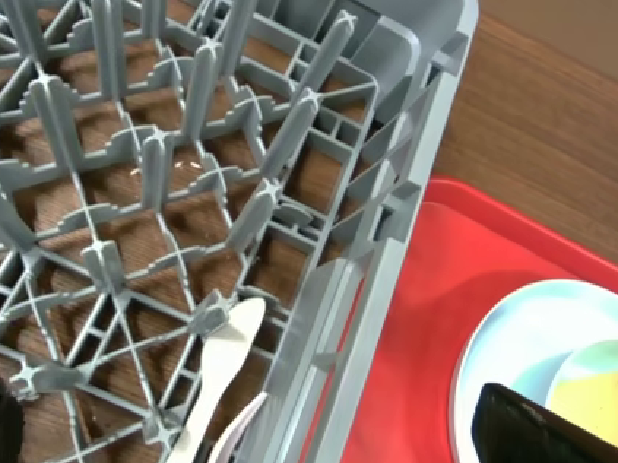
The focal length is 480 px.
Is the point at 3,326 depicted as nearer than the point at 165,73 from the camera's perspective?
Yes

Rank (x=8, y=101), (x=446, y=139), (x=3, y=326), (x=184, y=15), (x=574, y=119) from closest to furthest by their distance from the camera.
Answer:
(x=3, y=326) < (x=8, y=101) < (x=184, y=15) < (x=446, y=139) < (x=574, y=119)

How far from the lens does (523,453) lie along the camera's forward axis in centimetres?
8.3

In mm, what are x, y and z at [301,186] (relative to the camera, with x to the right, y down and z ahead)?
(-6, -29, 312)

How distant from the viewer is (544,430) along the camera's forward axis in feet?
0.26

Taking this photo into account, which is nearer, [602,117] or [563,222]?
[563,222]

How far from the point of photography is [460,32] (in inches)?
10.10

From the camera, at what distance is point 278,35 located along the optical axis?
33.1 centimetres

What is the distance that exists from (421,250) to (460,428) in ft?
0.37

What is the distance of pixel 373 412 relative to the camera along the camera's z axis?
0.928 ft

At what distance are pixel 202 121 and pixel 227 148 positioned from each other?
0.04 metres

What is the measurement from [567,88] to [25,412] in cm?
46.4

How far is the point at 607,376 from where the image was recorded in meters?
0.27

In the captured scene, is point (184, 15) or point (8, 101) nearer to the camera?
point (8, 101)

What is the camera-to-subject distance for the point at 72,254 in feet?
0.82

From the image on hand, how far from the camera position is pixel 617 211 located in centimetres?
40.2

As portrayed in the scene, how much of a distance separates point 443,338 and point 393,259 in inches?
5.24

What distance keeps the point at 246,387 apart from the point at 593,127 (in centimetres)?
35.9

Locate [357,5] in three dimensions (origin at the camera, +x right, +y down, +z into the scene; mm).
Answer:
(28, -138, 296)

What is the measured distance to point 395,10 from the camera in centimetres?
29.1

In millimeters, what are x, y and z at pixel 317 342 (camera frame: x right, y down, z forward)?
(3, 52, 222)

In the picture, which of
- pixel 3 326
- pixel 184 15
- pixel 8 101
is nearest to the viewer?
pixel 3 326

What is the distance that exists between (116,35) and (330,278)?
0.527 feet
